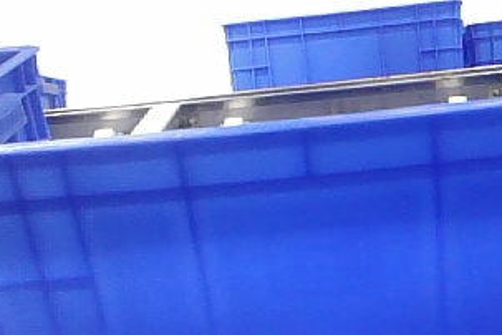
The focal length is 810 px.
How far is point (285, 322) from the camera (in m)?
0.49
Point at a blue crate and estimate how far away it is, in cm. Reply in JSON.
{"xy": [393, 40], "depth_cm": 150.2}
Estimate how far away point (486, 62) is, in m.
1.85
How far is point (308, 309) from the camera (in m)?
0.49
